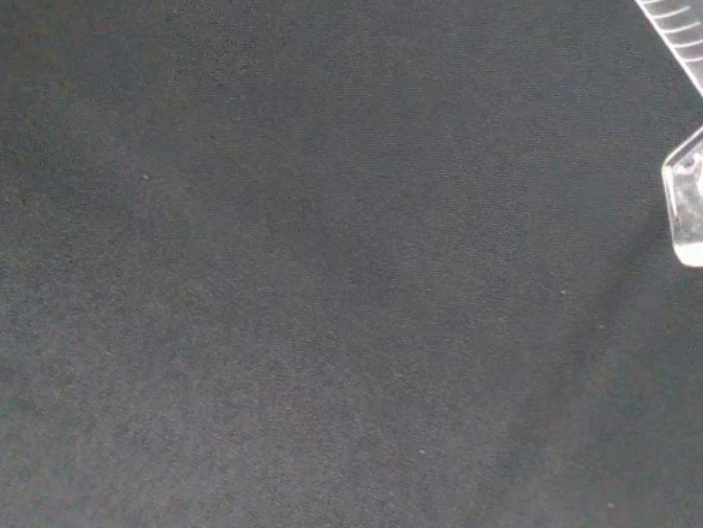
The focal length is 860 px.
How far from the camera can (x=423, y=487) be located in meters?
0.283

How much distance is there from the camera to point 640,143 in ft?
0.930

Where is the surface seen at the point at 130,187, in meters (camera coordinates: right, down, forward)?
(-0.064, -0.022, 0.250)

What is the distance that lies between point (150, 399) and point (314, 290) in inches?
2.30

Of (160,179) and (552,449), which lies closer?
(160,179)

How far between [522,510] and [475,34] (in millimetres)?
156

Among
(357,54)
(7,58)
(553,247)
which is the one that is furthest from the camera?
(553,247)

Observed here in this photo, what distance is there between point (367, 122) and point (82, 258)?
9.3 centimetres

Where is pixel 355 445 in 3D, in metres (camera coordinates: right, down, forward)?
(0.001, 0.057, 0.275)

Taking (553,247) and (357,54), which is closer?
(357,54)

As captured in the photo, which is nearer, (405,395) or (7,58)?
(7,58)

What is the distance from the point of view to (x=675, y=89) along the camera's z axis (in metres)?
0.284

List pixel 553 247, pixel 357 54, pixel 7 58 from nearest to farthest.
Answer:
1. pixel 7 58
2. pixel 357 54
3. pixel 553 247

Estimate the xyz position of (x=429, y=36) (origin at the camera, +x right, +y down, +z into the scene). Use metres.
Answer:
(0.024, -0.070, 0.263)

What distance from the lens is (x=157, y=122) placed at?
9.79 inches

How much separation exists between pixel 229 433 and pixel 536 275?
0.110 m

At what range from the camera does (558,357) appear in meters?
0.287

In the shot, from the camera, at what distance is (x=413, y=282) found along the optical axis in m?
0.273

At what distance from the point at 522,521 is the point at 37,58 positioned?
0.687 ft

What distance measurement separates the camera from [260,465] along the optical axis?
0.269 meters

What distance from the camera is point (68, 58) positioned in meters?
0.241

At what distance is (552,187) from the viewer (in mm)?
279

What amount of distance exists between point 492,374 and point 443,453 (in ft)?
0.099
